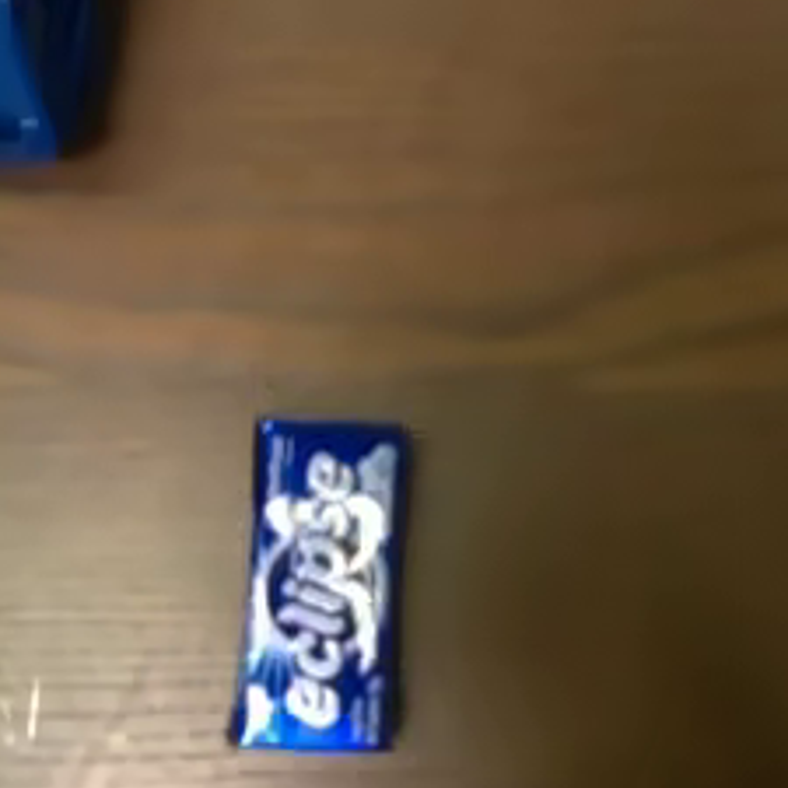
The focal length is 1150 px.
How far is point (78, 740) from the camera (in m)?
0.277
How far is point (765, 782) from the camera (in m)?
0.287
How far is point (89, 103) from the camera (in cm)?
32.4
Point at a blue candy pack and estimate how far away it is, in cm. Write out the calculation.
Location: (316, 681)
Edge pixels: (311, 752), (335, 420)
Size in the image = √((335 - 311)² + (752 - 420)²) = 333 px
True size ≈ 7.6 cm
Distance = focal length × true size / size in the image = 1150 × 7.6 / 333 = 26.2 cm
